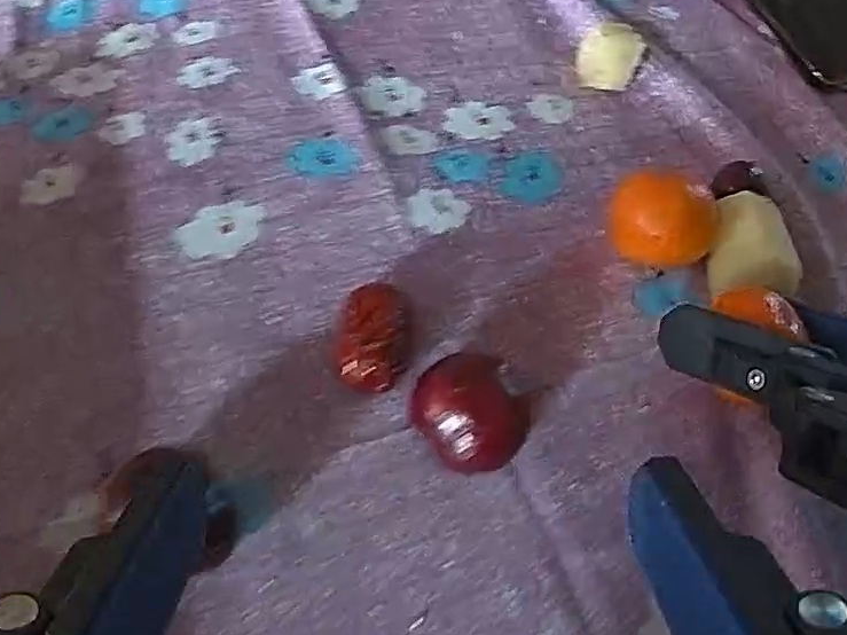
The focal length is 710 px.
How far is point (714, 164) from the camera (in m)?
0.266
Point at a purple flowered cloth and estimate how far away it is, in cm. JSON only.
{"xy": [178, 95], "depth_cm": 23.6}
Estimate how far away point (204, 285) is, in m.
0.191
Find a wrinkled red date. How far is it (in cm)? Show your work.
Pixel: (375, 318)
Edge pixels: (371, 284), (371, 392)
Span in the image = 392 − 284 = 108 px
True span ≈ 2.8 cm
Depth = focal length × true span / span in the image = 710 × 2.8 / 108 = 18.4 cm
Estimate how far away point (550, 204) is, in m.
0.235
